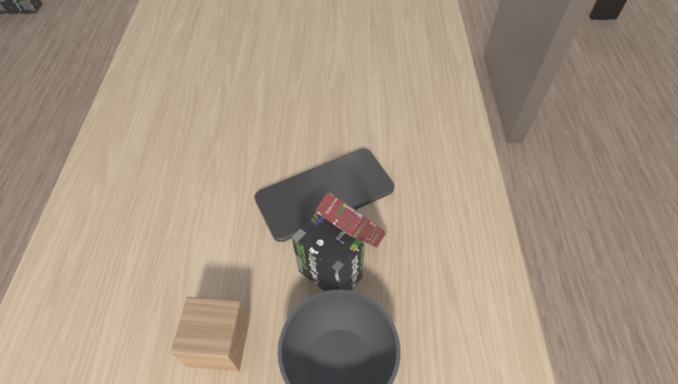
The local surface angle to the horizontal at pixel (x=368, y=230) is 90°.
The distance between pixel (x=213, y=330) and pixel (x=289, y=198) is 7.3in.
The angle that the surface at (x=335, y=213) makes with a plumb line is 63°.
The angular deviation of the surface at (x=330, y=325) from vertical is 49°.
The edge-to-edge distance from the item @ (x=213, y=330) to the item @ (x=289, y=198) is 3.6in.
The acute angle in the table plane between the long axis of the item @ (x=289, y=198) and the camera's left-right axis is 27°.
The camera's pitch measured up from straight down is 35°.
